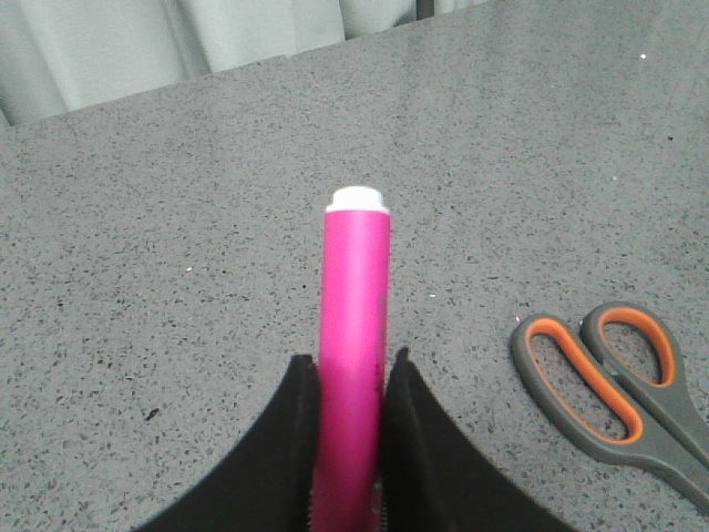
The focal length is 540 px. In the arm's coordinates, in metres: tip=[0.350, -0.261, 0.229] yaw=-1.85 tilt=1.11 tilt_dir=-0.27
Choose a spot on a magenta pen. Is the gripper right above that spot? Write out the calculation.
Magenta pen: pixel (356, 248)
Going straight down, the gripper lands at: (353, 399)
Error right in the picture: about 0.000 m
Error up in the picture: about 0.017 m
Picture right, in the arm's axes = (cos(yaw), sin(yaw)) = (cos(-1.85), sin(-1.85)) = (-0.276, -0.961)
Picture up, in the arm's axes = (-sin(yaw), cos(yaw)) = (0.961, -0.276)
Move = error right * picture right + error up * picture up = 0.000 * (-0.276, -0.961) + 0.017 * (0.961, -0.276) = (0.016, -0.005) m
Target = tip + move = (0.350, -0.261) + (0.016, -0.005) = (0.366, -0.266) m
Distance to move = sqrt(0.016^2 + (-0.005)^2) = 0.017 m
Lined up (within 0.02 m)? 0.017 < 0.02, so yes
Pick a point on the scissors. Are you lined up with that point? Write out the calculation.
Scissors: pixel (666, 440)
Going straight down, the gripper lands at: (353, 399)
Error right in the picture: about 0.130 m
Error up in the picture: about 0.040 m, after correcting for the viewing angle (in raw pixels, the point is below the landing spot)
Picture right, in the arm's axes = (cos(yaw), sin(yaw)) = (cos(-1.85), sin(-1.85)) = (-0.276, -0.961)
Picture up, in the arm's axes = (-sin(yaw), cos(yaw)) = (0.961, -0.276)
Move = error right * picture right + error up * picture up = 0.130 * (-0.276, -0.961) + 0.040 * (0.961, -0.276) = (0.003, -0.136) m
Target = tip + move = (0.350, -0.261) + (0.003, -0.136) = (0.353, -0.397) m
Distance to move = sqrt(0.003^2 + (-0.136)^2) = 0.136 m
Lined up (within 0.02 m)? 0.136 >= 0.02, so no
